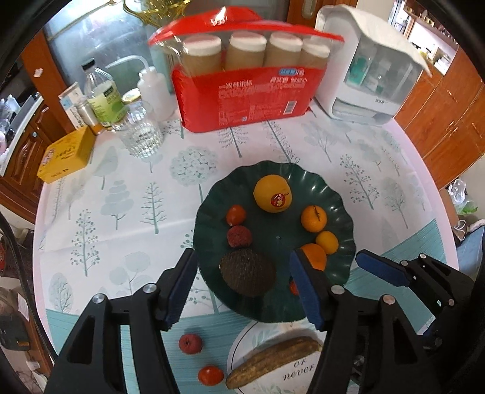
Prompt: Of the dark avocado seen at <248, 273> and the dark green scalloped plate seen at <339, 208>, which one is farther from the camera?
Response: The dark green scalloped plate

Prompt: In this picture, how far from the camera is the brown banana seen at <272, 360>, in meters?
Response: 0.177 m

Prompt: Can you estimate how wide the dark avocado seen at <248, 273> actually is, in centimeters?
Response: 7.2 cm

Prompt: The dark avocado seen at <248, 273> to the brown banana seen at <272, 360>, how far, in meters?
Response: 0.132 m

